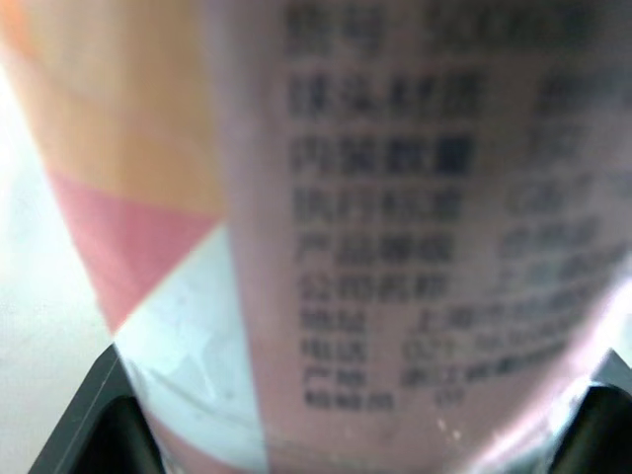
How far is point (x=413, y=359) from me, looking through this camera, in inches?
Approximately 2.0 inches.
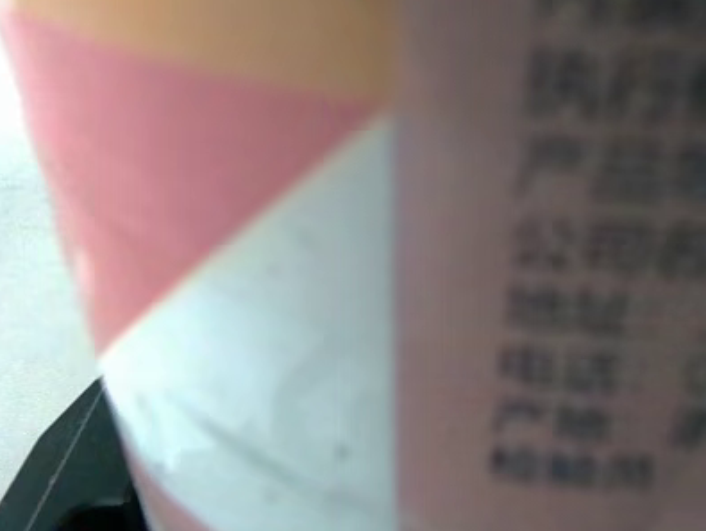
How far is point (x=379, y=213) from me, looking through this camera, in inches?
Approximately 1.8 inches.
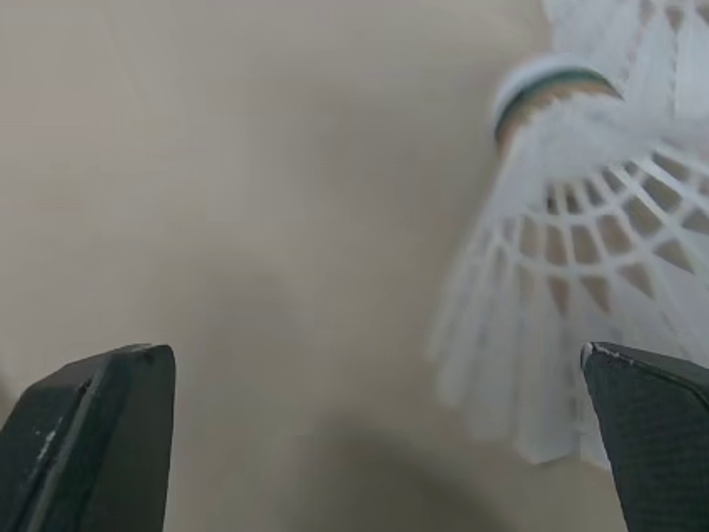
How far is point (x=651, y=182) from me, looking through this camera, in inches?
Approximately 5.3 inches.
